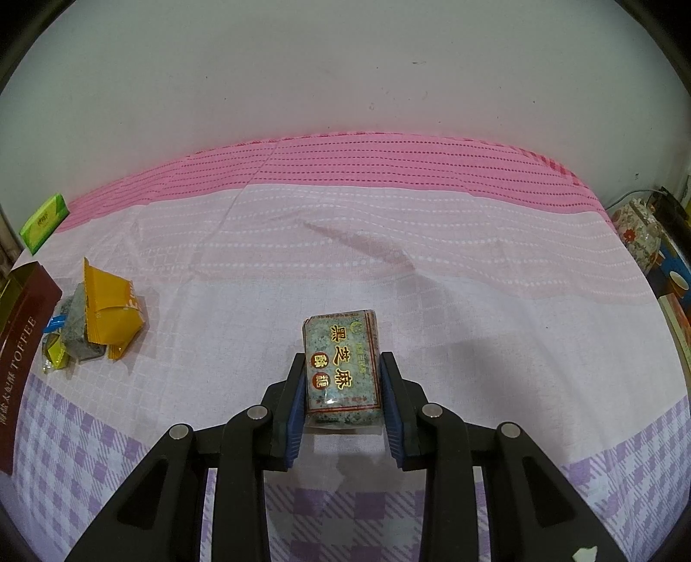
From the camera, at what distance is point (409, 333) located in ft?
0.45

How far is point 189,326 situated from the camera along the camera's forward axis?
0.14m

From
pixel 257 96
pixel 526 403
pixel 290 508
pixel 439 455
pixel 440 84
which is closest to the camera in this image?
pixel 439 455

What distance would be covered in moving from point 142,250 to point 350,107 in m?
0.31

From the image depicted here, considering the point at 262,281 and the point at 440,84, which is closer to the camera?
the point at 262,281

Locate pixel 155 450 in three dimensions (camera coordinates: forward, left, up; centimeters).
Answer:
(5.2, 5.4, -4.5)

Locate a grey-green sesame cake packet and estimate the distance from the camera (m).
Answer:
(342, 368), 0.103 m

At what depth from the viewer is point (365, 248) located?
178 millimetres

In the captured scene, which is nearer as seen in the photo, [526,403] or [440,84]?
[526,403]

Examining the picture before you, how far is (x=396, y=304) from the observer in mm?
148

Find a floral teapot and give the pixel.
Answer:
[639,234]

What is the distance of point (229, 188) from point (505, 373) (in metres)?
0.29

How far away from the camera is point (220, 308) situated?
0.15 meters

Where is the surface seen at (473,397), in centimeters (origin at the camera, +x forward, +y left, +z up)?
(11.1, -6.3, -5.0)

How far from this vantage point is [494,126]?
291mm

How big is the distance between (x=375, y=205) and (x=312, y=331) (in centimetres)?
14.2

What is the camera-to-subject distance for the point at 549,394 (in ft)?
0.35

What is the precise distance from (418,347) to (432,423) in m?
0.06

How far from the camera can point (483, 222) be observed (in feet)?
0.66
